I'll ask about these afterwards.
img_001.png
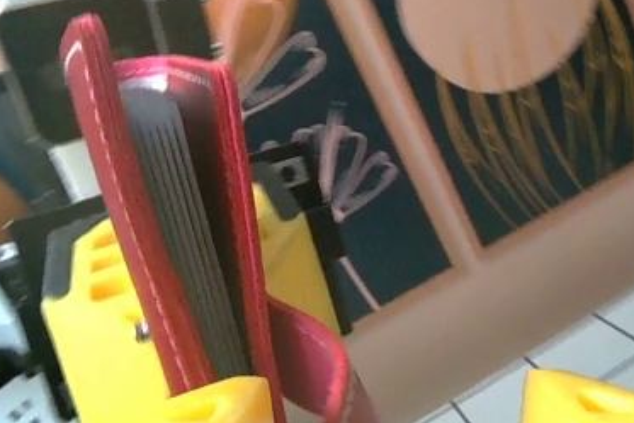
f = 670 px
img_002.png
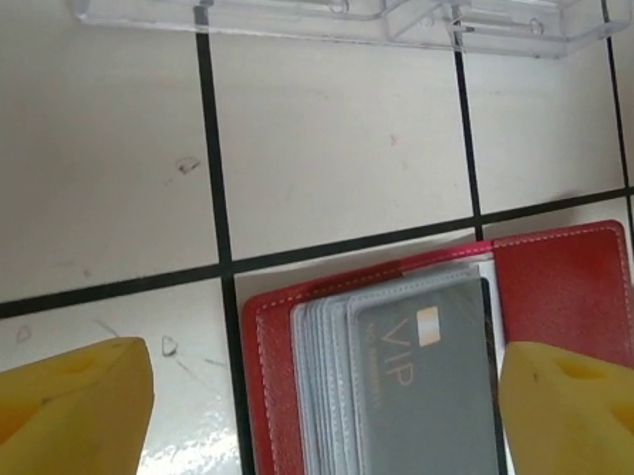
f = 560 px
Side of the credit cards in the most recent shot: right.
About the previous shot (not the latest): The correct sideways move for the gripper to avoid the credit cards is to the right.
